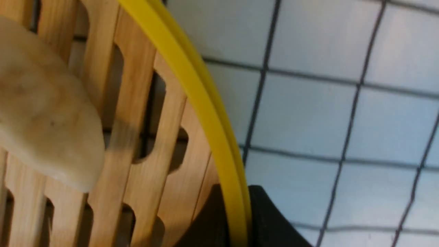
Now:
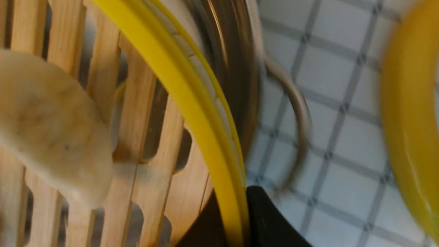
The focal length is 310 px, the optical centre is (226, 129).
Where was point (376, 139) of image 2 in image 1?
out of view
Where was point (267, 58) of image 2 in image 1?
out of view
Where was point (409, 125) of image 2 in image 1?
out of view
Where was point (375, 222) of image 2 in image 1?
out of view
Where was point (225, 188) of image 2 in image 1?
moved
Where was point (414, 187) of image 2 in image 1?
out of view
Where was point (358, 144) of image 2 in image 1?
out of view
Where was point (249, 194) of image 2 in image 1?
on the gripper
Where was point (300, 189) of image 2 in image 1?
out of view
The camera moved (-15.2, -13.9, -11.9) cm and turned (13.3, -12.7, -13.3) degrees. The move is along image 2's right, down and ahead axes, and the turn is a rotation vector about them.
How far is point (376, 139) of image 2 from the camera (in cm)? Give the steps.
Same point in image 1: out of view, so can't triangulate
Estimated depth ≈ 24.9 cm
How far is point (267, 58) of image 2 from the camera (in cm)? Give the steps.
Same point in image 1: out of view, so can't triangulate
Estimated depth ≈ 25.6 cm
